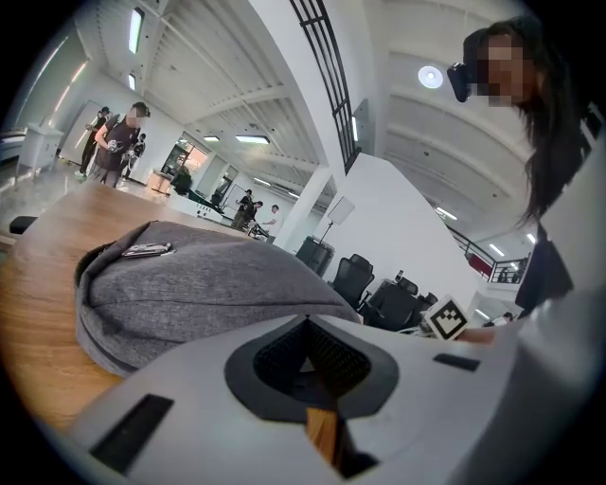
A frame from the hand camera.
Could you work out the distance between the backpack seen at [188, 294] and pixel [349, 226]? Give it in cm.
301.6 cm.

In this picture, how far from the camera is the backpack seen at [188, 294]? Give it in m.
0.107 m.

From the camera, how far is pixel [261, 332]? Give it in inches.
3.1 in.

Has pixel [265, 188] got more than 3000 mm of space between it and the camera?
Yep.

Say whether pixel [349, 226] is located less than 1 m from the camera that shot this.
Nope.

